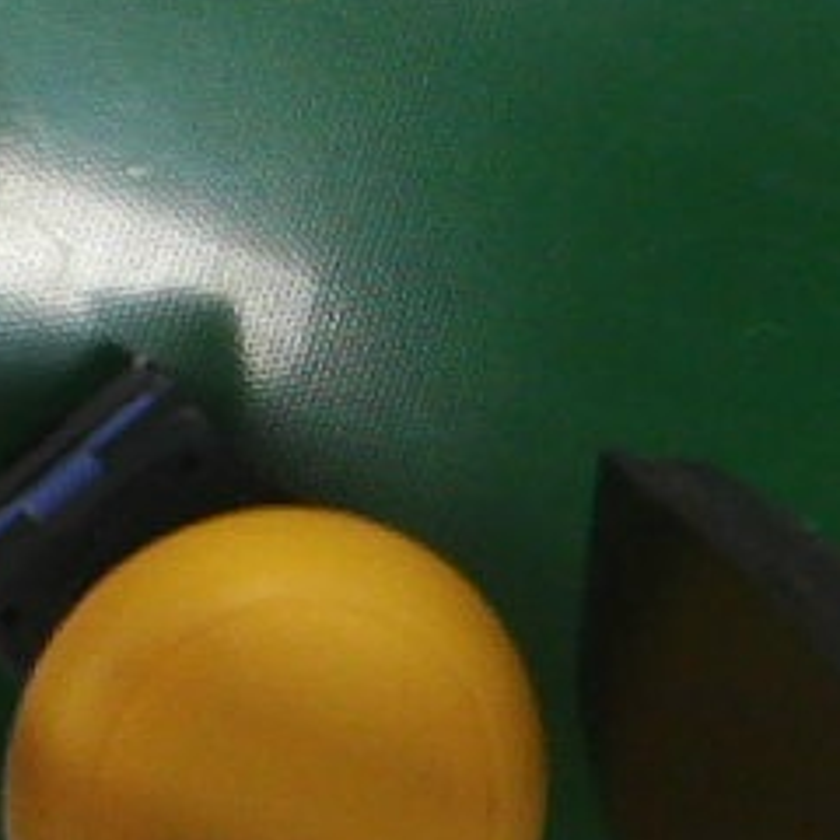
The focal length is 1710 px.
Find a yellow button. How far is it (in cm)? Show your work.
Pixel: (274, 754)
Endpoints: (8, 789), (544, 789)
Apparent size = 544 - 8 = 536 px
Actual size: about 3.8 cm
Distance = focal length * actual size / apparent size = 1710 * 3.8 / 536 = 12.1 cm
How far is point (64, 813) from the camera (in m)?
0.12
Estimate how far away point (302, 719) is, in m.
0.12
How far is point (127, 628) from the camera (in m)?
0.12
